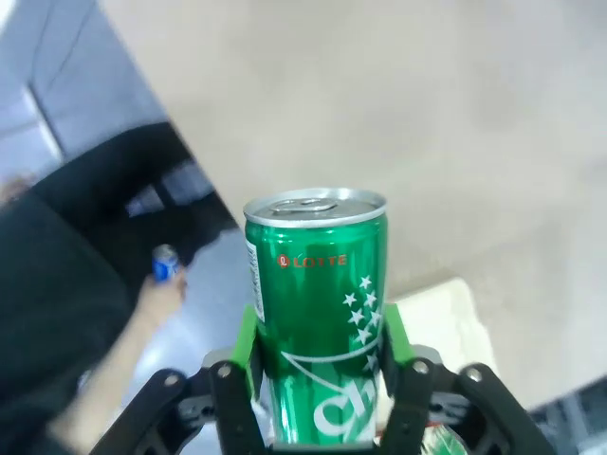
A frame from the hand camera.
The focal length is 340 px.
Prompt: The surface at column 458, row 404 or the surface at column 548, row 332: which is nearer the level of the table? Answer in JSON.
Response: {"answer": "surface at column 548, row 332"}

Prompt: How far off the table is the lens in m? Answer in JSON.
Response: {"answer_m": 0.373}

